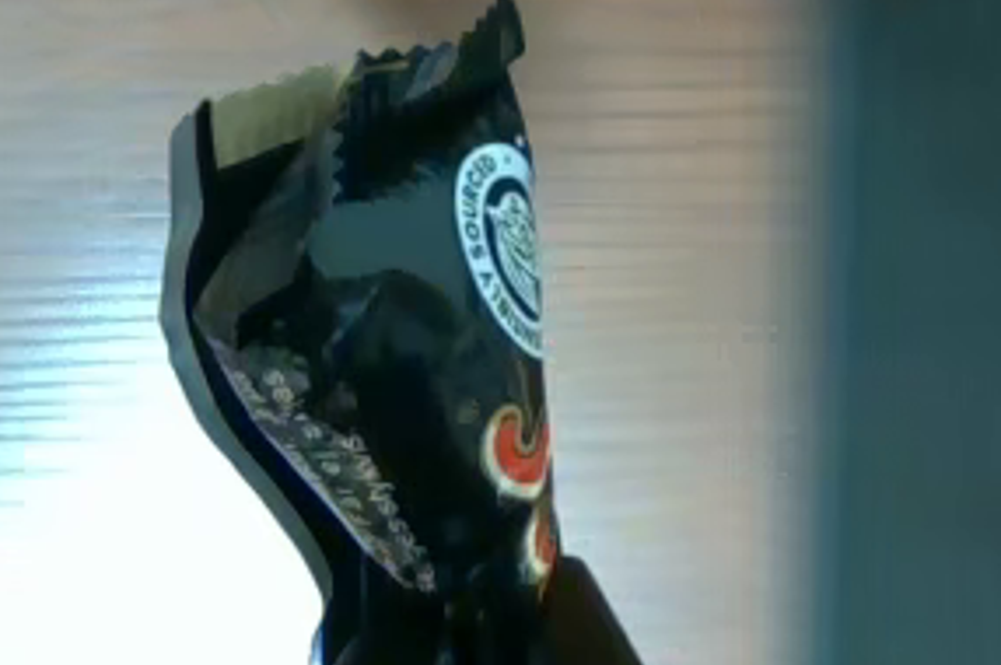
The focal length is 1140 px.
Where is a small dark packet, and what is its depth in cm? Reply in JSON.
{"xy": [369, 313], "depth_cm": 7.2}
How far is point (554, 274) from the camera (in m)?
0.206
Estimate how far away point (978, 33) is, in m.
0.150
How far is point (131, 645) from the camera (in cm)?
20.8
